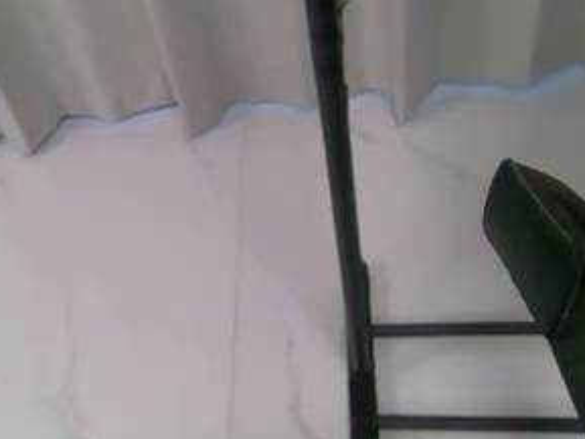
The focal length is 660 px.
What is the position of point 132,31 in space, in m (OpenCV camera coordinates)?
(-0.302, -0.355, 1.194)

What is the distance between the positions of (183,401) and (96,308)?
23.7cm

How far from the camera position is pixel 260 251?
1.114 metres

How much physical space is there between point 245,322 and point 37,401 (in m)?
0.343

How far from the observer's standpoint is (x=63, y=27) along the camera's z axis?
1.168m

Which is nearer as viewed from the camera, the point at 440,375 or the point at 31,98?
the point at 440,375

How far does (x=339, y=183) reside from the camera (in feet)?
2.042

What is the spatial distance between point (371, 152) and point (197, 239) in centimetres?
36.0

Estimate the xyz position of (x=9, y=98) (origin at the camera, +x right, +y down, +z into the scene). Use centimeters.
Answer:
(-56.4, -24.2, 122.6)

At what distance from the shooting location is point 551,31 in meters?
1.227

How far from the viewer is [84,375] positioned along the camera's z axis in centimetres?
98.2

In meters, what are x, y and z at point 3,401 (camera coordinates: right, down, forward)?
(-0.449, 0.285, 0.964)

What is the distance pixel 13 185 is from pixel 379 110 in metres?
0.754

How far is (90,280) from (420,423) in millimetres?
574

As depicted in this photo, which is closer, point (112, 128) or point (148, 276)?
point (148, 276)

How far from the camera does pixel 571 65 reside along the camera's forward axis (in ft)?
4.277

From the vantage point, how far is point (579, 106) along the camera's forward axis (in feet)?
4.150

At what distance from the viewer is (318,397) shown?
931 millimetres

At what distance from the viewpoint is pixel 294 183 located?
1.213 m

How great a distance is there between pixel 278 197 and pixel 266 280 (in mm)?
185

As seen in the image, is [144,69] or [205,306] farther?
[144,69]
